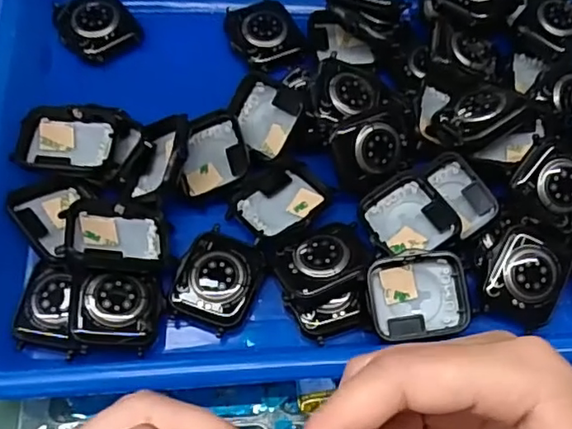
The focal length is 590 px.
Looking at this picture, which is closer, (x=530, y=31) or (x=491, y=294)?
(x=491, y=294)

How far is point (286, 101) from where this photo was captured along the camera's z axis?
294 mm

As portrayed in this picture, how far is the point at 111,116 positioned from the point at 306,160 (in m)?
0.10

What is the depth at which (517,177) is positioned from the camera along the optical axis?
0.27 metres

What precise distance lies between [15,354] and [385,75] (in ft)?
0.74

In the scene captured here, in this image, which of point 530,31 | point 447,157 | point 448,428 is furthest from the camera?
point 530,31

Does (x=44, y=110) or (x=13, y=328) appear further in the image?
(x=44, y=110)

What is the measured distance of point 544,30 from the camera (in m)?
0.32

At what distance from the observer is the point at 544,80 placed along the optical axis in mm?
301

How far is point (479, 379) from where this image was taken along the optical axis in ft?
0.52

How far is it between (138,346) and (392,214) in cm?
13.0

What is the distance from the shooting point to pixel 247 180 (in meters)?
0.28

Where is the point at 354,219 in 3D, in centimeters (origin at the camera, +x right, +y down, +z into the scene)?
(3.3, 0.3, 27.9)

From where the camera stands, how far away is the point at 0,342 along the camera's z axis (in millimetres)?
250

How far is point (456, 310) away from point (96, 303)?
0.15 m

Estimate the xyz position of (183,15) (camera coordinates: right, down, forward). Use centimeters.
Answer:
(-5.6, -10.9, 34.3)

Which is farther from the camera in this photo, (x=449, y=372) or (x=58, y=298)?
(x=58, y=298)

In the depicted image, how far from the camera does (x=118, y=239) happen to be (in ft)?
0.88

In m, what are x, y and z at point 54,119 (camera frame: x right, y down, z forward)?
(-0.111, -0.045, 0.299)

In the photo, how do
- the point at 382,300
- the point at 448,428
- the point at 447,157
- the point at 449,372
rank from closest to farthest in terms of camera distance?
1. the point at 449,372
2. the point at 448,428
3. the point at 382,300
4. the point at 447,157

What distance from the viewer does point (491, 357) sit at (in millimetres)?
159

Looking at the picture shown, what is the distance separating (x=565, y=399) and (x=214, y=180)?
0.616ft

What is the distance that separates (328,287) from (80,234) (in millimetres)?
109
